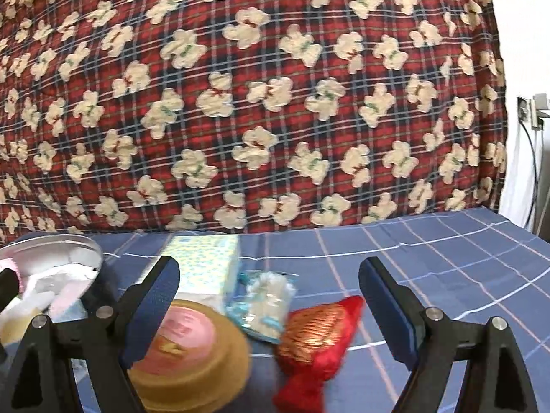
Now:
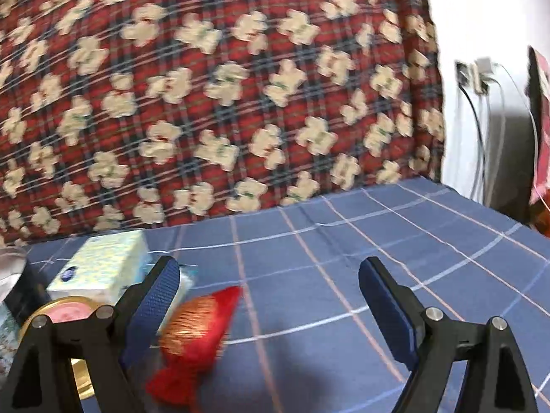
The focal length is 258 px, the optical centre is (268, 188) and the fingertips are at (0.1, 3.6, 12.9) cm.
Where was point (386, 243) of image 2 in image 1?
[463, 265]
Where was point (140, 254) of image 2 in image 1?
[237, 259]
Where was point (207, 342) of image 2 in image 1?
[338, 349]
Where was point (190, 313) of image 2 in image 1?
[318, 320]
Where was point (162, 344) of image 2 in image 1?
[282, 352]
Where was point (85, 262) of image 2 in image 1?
[182, 263]
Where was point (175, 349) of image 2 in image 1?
[304, 357]
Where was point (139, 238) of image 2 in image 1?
[237, 243]
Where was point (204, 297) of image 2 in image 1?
[327, 305]
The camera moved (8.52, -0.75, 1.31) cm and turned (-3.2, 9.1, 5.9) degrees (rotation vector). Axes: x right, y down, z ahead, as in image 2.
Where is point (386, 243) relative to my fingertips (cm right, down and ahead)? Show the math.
Match in image 1: (463, 265)
Lens distortion: too large to triangulate
Depth by eye: about 31.8 cm
Right of the camera: about 16.1 cm
Down from the camera: about 7.5 cm
From the fingertips = (right, down, depth) - fingertips = (16.1, 7.5, 31.8) - (0.1, 3.6, 12.9) = (16.0, 3.9, 18.9) cm
Between the fingers? no
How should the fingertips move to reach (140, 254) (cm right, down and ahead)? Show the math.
Match in image 1: (237, 259)
Lens distortion: too large to triangulate
Depth by eye: about 29.8 cm
Right of the camera: about -16.6 cm
Down from the camera: about 8.5 cm
From the fingertips = (right, down, depth) - fingertips = (-16.6, 8.5, 29.8) - (0.1, 3.6, 12.9) = (-16.7, 4.9, 16.9) cm
Between the fingers? no
